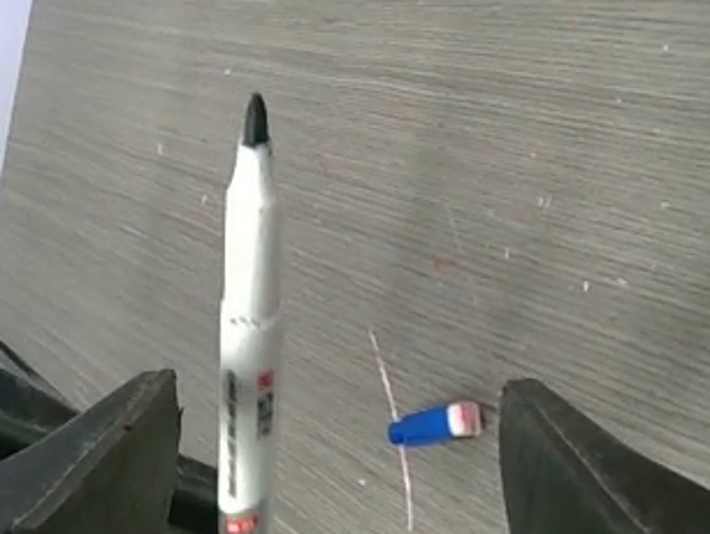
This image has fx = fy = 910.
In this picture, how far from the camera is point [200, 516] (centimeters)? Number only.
17.9
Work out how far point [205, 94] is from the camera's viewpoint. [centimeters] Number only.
47.3
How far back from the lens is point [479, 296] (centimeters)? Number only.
33.0
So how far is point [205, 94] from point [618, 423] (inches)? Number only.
11.1
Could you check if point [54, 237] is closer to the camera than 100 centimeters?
Yes
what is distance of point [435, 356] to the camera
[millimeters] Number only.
343
